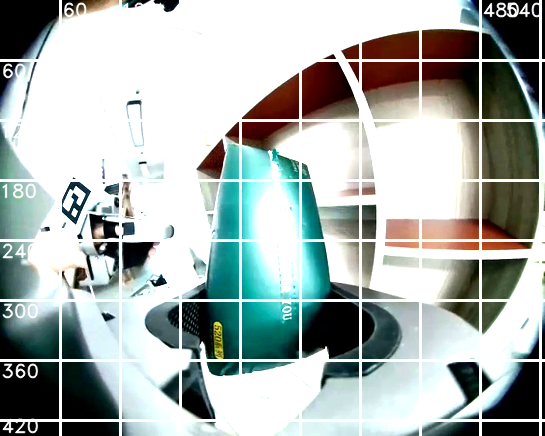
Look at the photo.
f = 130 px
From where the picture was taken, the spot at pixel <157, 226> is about 160mm away.
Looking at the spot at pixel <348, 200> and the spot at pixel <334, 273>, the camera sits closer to the spot at pixel <348, 200>.
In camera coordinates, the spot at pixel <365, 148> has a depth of 208mm.
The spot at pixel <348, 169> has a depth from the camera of 246mm.
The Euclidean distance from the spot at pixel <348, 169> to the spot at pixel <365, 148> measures 57mm.
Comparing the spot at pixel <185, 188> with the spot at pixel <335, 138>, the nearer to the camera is the spot at pixel <335, 138>.
